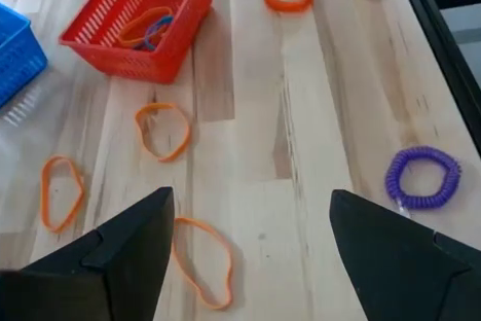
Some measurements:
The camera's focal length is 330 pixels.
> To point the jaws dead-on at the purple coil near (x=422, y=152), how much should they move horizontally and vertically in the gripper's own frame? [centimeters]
right by 14.0 centimeters, down by 3.1 centimeters
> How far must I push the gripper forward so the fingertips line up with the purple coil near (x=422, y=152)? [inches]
5.4 inches
